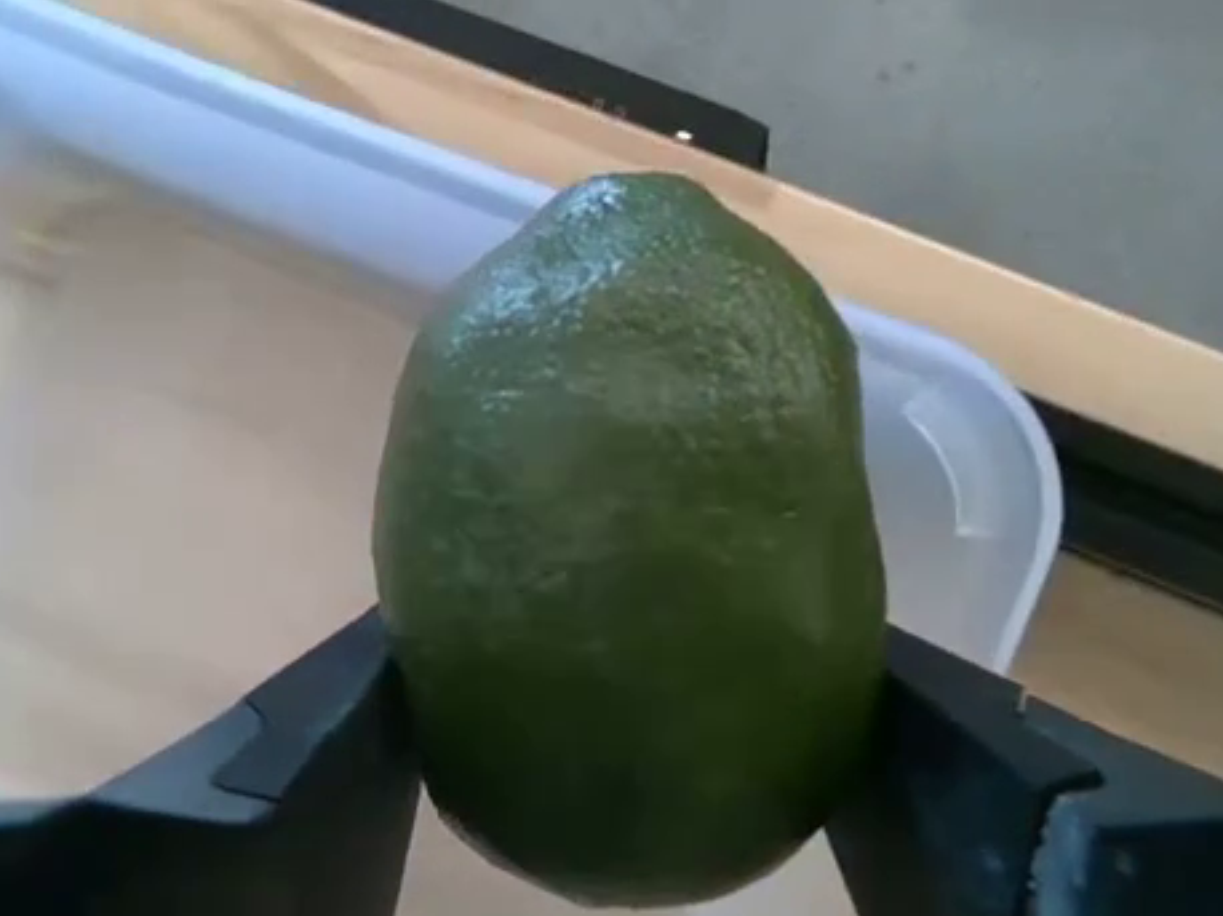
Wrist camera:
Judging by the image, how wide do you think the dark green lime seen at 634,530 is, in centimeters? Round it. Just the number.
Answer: 5
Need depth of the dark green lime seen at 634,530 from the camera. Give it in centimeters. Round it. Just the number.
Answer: 7
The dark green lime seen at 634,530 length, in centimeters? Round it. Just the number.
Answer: 7
